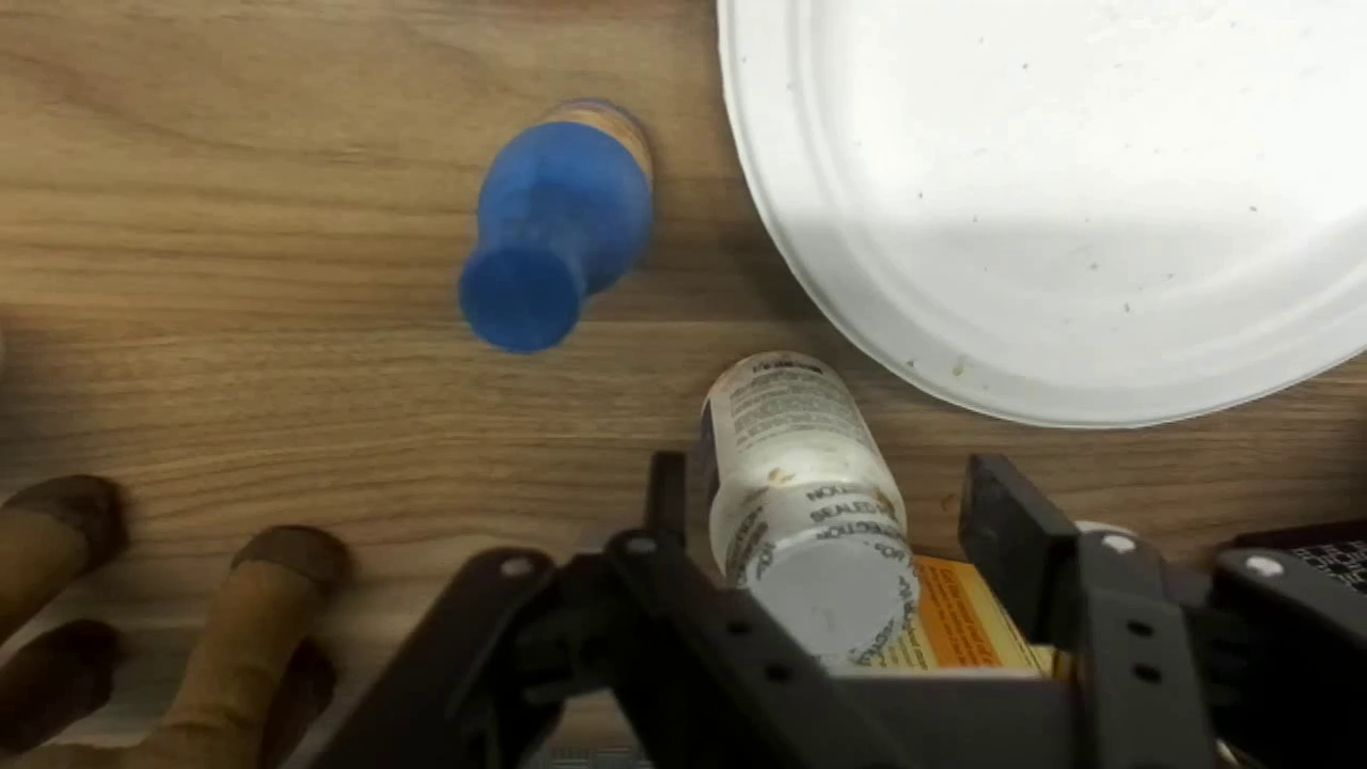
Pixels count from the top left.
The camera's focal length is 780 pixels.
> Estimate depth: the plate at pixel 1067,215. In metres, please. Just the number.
0.212
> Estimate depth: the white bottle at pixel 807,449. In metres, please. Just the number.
0.173
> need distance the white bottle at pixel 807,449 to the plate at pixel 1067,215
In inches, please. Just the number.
4.1
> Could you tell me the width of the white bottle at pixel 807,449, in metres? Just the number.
0.043
